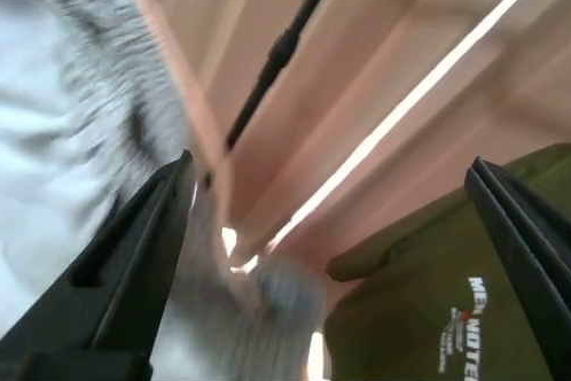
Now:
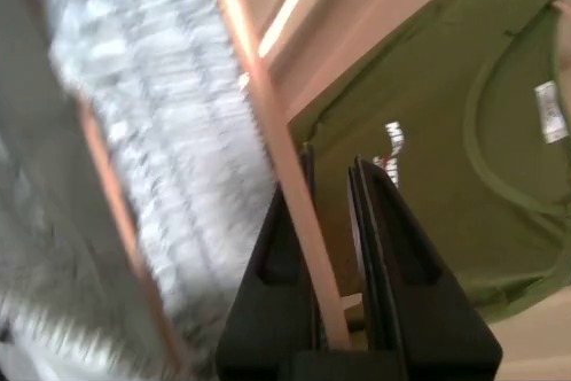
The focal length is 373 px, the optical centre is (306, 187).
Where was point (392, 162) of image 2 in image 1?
[474, 323]
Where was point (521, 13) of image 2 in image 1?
out of view
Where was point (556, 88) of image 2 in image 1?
out of view
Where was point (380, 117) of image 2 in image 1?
[460, 267]
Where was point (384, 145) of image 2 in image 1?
[466, 298]
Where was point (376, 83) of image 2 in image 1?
[459, 227]
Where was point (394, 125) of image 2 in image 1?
[478, 281]
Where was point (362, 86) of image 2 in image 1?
[443, 226]
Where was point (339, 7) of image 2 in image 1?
[425, 147]
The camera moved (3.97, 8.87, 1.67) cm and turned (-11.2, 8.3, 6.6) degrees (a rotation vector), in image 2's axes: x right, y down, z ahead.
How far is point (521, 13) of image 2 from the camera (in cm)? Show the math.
In image 1: out of view, so can't triangulate
Estimated depth: about 39.2 cm
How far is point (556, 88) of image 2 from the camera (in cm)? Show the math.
In image 1: out of view, so can't triangulate
Estimated depth: about 34.9 cm
